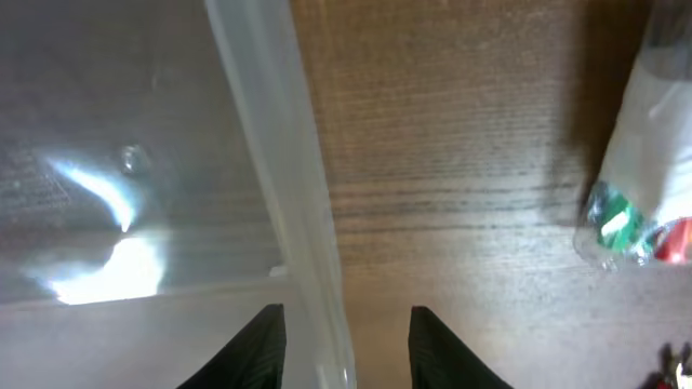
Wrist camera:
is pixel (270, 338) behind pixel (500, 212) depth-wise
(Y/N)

N

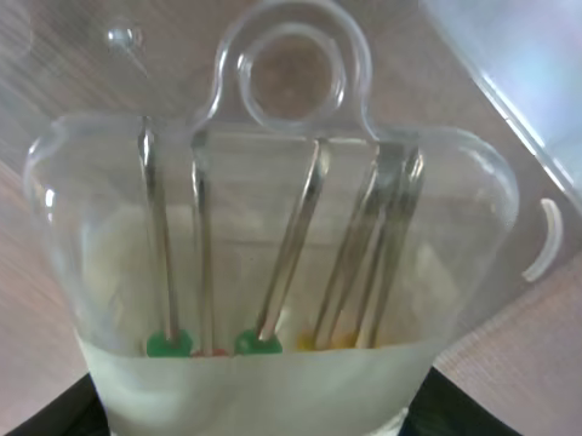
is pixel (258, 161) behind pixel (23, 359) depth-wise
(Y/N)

N

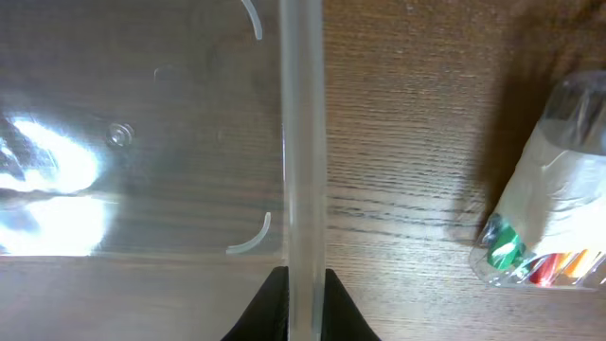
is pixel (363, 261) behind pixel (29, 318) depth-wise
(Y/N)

N

